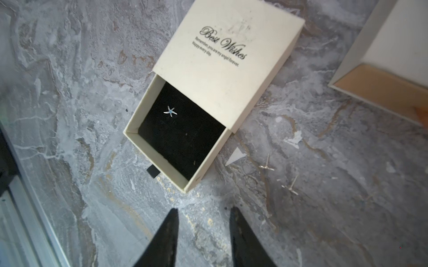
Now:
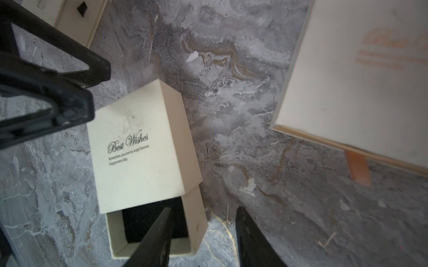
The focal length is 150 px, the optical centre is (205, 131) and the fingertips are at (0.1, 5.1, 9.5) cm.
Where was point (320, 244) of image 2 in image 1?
[358, 200]
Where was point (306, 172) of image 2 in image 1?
[357, 132]
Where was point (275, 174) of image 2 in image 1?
[325, 130]
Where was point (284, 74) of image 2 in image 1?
[355, 35]
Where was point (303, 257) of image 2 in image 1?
[337, 211]
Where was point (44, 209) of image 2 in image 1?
[62, 134]
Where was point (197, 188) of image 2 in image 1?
[237, 133]
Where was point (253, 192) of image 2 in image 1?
[297, 144]
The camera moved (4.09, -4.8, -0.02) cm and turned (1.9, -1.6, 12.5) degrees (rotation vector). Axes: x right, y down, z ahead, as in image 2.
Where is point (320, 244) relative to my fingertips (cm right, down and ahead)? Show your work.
In image 1: (358, 200)
Lens distortion: small
Without the rotation = (358, 200) rotated by (-1.9, 1.6, -12.5) degrees = (381, 171)
Shift in y = 171 - 244 = -73 px
Pixels from centre = 171 - 131 = 40 px
Depth = (focal length * move down - pixels from centre * move ahead) / shift = (150 * (-4.8) - 40 * (-0.02)) / (-73) = (-720 - (-0.8)) / (-73) = -719.2 / (-73) = 9.9 cm
Right of the camera: about 7.6 cm
Down from the camera: about 6.9 cm
Offset = (right, down, depth) - fingertips = (7.6, 6.9, 9.9) - (0.1, 5.1, 9.5) = (7.5, 1.8, 0.4) cm
Between the fingers? no
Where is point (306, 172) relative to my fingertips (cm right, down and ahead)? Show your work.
In image 1: (357, 132)
Lens distortion: small
Without the rotation = (357, 132) rotated by (-1.9, 1.6, -12.5) degrees = (362, 103)
Shift in y = 103 - 172 = -69 px
Pixels from centre = 103 - 131 = -28 px
Depth = (focal length * move down - pixels from centre * move ahead) / shift = (150 * (-4.8) - (-28) * (-0.02)) / (-69) = (-720 - 0.56) / (-69) = -720.56 / (-69) = 10.4 cm
Right of the camera: about 7.0 cm
Down from the camera: about 2.6 cm
Offset = (right, down, depth) - fingertips = (7.0, 2.6, 10.4) - (0.1, 5.1, 9.5) = (6.9, -2.5, 0.9) cm
Between the fingers? no
